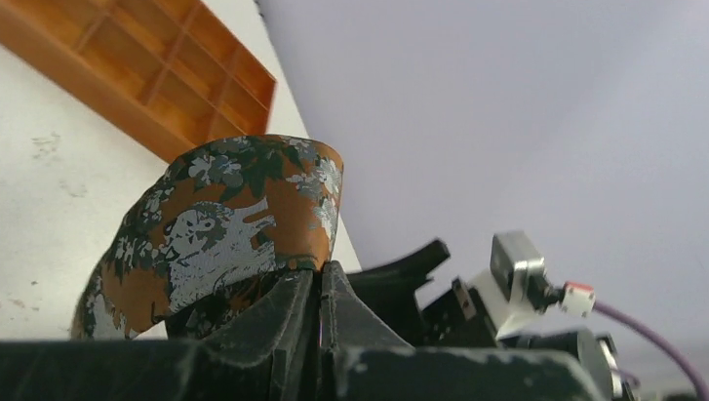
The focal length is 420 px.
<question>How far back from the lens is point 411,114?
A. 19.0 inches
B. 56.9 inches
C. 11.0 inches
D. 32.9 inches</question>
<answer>D</answer>
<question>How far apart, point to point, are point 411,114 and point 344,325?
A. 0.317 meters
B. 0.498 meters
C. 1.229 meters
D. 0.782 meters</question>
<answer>D</answer>
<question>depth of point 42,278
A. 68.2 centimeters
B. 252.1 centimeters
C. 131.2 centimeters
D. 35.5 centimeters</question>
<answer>D</answer>
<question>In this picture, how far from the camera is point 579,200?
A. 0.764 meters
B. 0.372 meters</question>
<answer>A</answer>
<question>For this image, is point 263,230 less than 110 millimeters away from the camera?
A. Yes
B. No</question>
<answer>B</answer>
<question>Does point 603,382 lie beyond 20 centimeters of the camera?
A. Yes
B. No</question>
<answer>A</answer>
